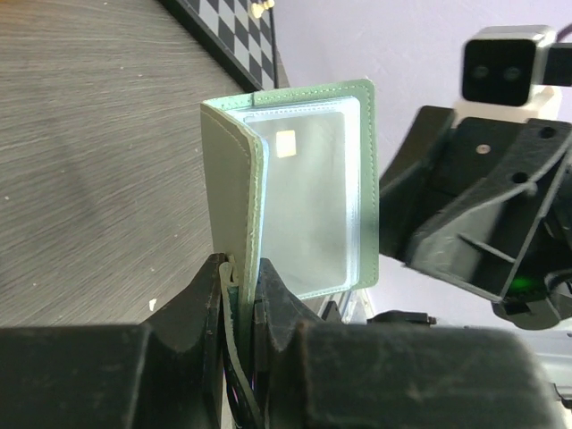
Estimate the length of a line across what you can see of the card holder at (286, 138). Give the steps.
True size ≈ 9.7 cm
Opposite edges: (284, 89), (308, 298)
Size in the image = √((308 − 284)² + (298 − 89)²) = 210 px
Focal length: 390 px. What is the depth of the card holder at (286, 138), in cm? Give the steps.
Distance from the camera = focal length × true size ÷ size in the image = 390 × 9.7 ÷ 210 = 18.0 cm
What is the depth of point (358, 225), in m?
0.186
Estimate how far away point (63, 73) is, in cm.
27.8
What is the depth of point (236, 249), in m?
0.117
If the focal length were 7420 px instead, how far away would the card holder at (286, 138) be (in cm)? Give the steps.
Distance from the camera = focal length × true size ÷ size in the image = 7420 × 9.7 ÷ 210 = 342.7 cm
